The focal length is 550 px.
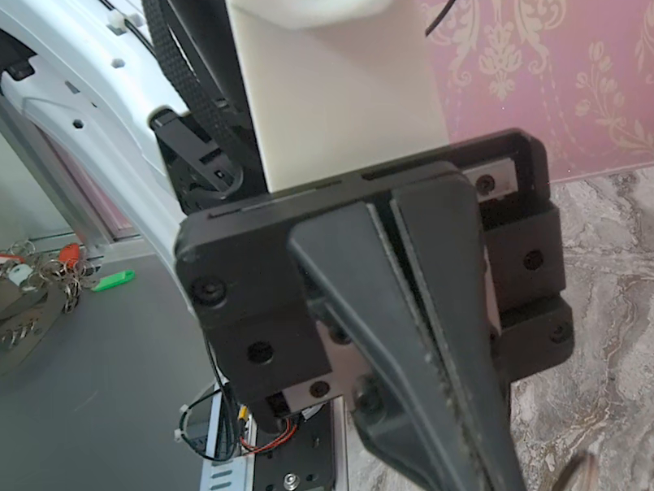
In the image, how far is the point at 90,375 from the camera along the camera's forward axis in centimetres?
68.0

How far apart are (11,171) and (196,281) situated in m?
0.78

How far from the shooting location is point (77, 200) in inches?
31.69

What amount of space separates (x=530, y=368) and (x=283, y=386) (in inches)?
2.83

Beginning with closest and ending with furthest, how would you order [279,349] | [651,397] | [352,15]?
[352,15], [279,349], [651,397]

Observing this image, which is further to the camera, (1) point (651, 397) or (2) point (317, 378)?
(1) point (651, 397)

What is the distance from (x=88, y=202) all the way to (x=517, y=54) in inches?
22.18

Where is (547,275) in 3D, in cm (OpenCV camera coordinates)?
(6.8, 0.8, 15.9)

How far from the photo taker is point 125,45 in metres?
0.33

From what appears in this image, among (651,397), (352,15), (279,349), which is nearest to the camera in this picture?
(352,15)

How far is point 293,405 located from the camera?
0.542ft

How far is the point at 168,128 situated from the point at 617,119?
0.66m

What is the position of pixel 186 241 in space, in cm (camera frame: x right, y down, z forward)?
(-3.0, 0.0, 14.8)

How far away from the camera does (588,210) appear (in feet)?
2.17

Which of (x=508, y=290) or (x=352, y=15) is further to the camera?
(x=508, y=290)

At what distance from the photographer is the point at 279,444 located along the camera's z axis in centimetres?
54.5

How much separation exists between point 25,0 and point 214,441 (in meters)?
0.36

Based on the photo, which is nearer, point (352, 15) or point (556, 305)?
point (352, 15)

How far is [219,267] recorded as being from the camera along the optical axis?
14.2cm

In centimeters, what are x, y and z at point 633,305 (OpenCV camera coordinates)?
(33.3, 6.0, 53.7)

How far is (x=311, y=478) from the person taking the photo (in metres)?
0.51

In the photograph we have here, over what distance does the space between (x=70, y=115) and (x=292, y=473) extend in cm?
30.8

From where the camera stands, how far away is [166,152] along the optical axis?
297 millimetres
